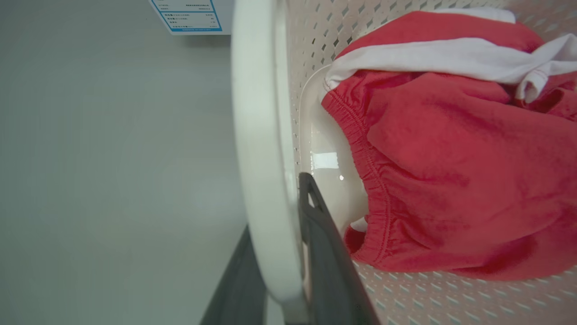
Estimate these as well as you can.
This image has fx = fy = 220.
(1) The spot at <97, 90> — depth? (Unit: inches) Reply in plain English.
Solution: About 10.2 in from the camera.
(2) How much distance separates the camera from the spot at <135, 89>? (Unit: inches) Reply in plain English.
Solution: Estimated at 10.6 in.
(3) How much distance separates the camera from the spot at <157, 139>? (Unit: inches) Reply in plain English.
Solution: About 10.3 in from the camera.
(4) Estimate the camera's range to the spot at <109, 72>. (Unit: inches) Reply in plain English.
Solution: 10.4 in, roughly.
